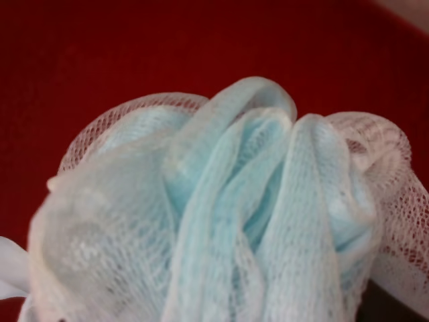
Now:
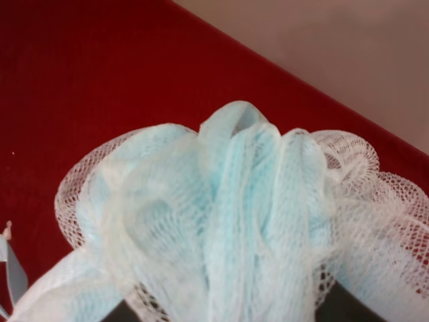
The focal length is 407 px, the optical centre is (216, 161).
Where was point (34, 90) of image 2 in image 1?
[86, 111]
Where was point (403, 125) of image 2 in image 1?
out of view
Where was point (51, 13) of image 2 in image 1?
out of view
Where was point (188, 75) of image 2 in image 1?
[335, 90]
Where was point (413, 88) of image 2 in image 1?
out of view
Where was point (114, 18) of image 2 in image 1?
out of view
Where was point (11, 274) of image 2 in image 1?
out of view
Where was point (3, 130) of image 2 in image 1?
[38, 174]
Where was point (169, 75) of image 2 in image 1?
[303, 89]
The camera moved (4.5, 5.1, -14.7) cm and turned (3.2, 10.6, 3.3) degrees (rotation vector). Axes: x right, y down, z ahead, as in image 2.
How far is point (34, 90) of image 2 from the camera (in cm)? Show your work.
Same point in image 1: (86, 111)
Lens distortion: small
Corrected for the turn = (86, 111) rotated by (-3.2, -10.6, -3.3) degrees = (-5, 141)
Parallax in y = 141 - 90 = 51 px
Pixels from centre = 141 - 161 = -20 px
Depth = (focal length * move down - pixels from centre * move ahead) / parallax = (407 * 5.1 - (-20) * (-14.7)) / 51 = (2075.7 - 294) / 51 = 1781.7 / 51 = 34.9 cm
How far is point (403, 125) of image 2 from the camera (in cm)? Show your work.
Same point in image 1: out of view, so can't triangulate
Estimated depth: about 38.9 cm
